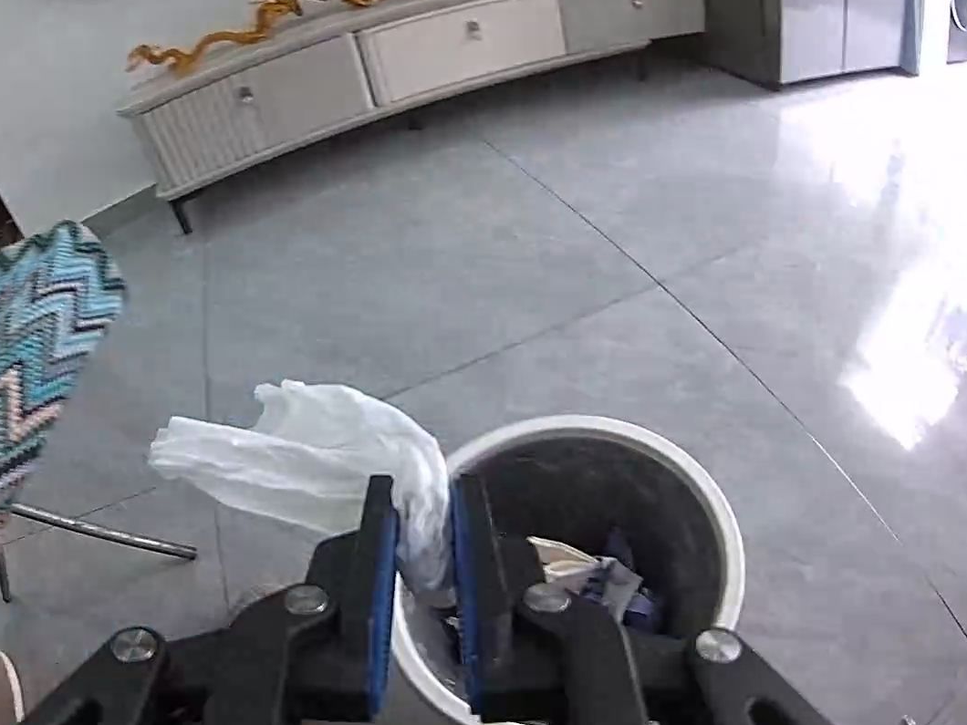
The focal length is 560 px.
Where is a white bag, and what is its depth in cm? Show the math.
Location: (304, 464)
Edge pixels: (296, 523), (357, 391)
Size in pixels = √((357 − 296)² + (523 − 391)²) = 145 px
Real size ≈ 3.7 cm
Distance from the camera = focal length × real size ÷ size in pixels = 560 × 3.7 ÷ 145 = 14.3 cm
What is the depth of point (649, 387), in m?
0.74
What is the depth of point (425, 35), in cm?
132.1
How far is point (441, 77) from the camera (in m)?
1.41
